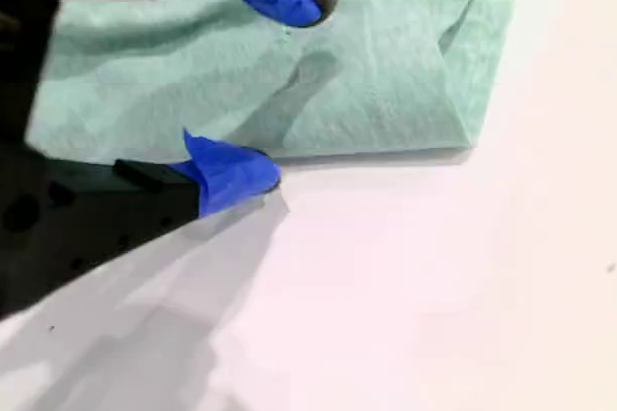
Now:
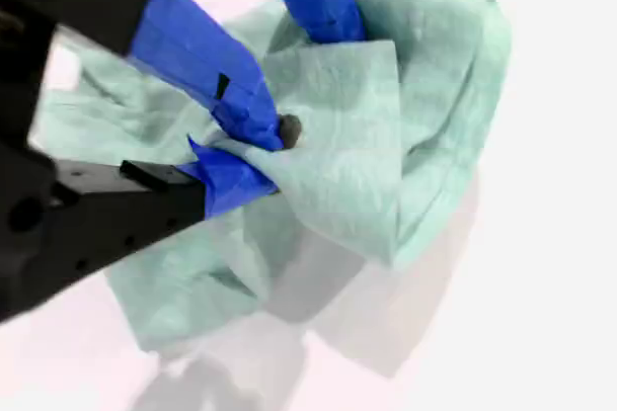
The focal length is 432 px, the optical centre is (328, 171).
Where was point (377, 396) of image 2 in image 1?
[256, 323]
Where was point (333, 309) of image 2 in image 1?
[222, 240]
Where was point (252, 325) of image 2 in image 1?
[131, 259]
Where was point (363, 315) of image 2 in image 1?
[252, 245]
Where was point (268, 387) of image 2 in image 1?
[140, 320]
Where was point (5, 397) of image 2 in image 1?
out of view
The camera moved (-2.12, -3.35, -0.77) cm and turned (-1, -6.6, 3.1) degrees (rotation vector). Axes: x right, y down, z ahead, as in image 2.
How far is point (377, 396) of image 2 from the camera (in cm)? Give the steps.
In image 1: (256, 323)
Lens distortion: too large to triangulate
Depth ~ 15.6 cm
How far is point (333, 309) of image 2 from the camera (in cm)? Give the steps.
In image 1: (222, 240)
Lens distortion: too large to triangulate
Depth ~ 17.4 cm
